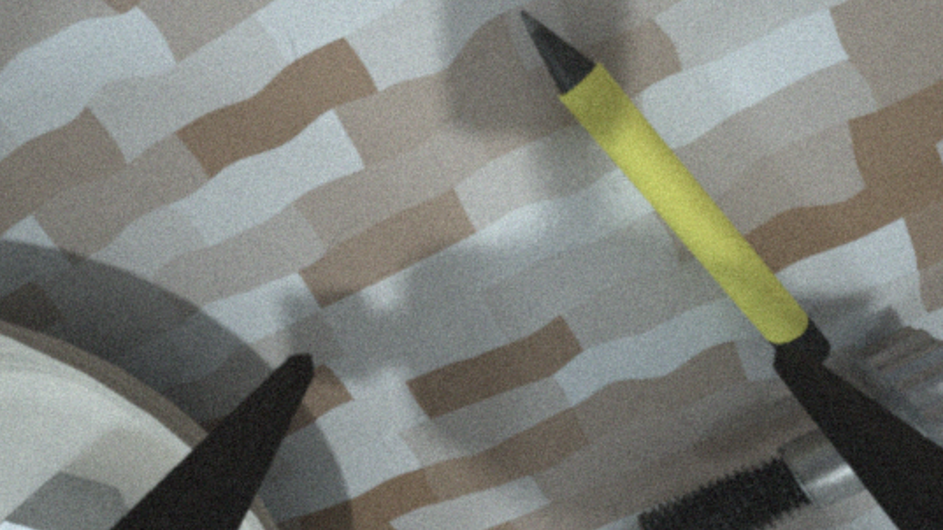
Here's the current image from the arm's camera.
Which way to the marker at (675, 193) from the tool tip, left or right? From what I can see, right.
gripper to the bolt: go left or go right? Right!
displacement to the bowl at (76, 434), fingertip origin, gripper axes The move is 14 centimeters left, 5 centimeters down and 3 centimeters forward.
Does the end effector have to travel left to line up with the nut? Yep
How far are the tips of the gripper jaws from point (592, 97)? About 6 centimeters straight-line.
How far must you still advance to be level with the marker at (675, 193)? Still 2 centimeters.
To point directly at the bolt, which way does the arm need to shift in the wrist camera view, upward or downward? Down, in the camera frame.
